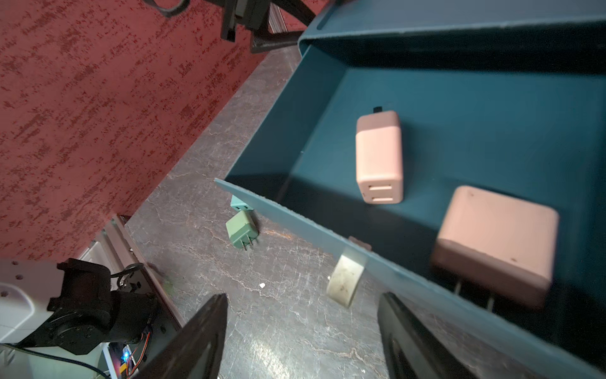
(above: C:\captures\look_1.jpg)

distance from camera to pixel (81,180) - 476mm
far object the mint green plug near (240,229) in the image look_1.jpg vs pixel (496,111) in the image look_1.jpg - The mint green plug near (240,229) in the image look_1.jpg
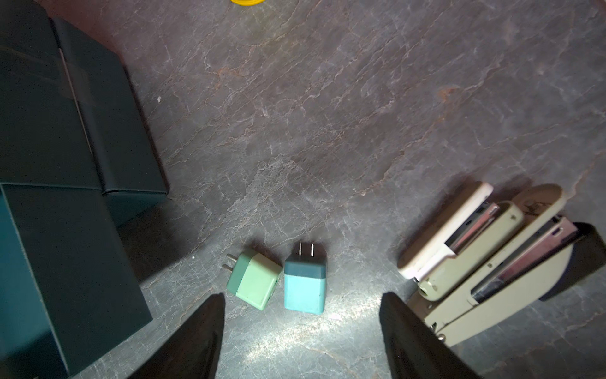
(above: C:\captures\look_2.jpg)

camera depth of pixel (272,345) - 234mm
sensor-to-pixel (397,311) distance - 80mm
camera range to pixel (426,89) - 219mm
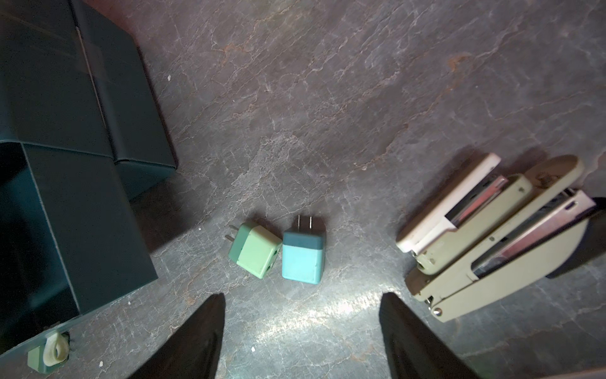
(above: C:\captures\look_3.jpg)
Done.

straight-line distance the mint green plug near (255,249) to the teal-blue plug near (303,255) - 52mm
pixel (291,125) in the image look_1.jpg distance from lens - 178mm
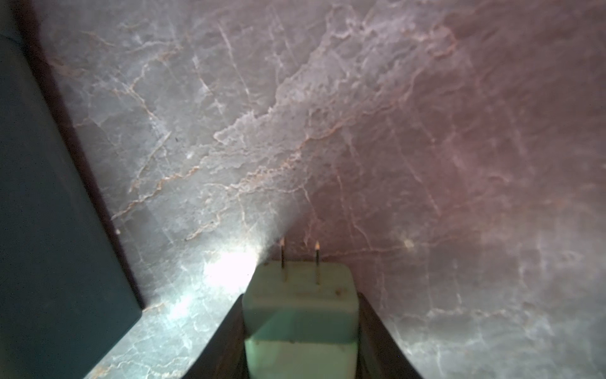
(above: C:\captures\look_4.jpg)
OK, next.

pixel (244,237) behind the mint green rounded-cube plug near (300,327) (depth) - 26mm
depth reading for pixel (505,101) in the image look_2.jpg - 204mm
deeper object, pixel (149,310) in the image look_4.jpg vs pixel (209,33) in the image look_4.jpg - Pixel (149,310) in the image look_4.jpg
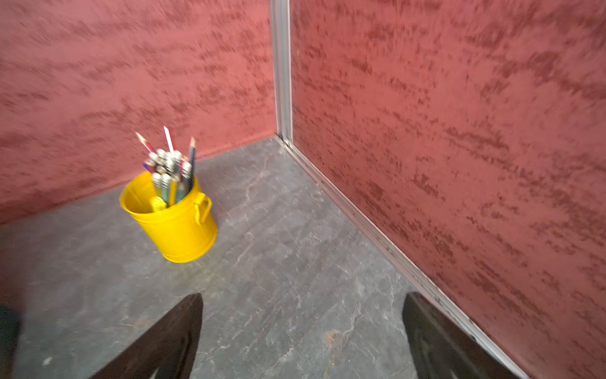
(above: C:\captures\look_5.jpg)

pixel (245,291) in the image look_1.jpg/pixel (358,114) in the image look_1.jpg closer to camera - Pixel (358,114) in the image look_1.jpg
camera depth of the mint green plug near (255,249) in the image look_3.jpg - 222mm
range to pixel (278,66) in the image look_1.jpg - 609mm
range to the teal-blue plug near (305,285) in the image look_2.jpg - 204mm
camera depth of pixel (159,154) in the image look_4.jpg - 96mm
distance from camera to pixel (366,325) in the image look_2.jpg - 216mm
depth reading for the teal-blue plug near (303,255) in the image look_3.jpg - 207mm
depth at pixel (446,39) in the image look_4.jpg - 76mm
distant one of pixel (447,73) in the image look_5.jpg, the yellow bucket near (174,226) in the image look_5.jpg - The yellow bucket near (174,226) in the image look_5.jpg
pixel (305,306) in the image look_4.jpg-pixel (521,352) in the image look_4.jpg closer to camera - Pixel (305,306) in the image look_4.jpg
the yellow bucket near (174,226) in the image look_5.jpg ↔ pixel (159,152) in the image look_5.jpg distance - 103mm
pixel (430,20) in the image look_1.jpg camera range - 119mm
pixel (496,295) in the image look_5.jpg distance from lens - 285mm
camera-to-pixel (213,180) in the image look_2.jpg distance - 262mm
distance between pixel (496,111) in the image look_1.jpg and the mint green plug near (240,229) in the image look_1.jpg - 326mm
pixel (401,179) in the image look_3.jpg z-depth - 211mm
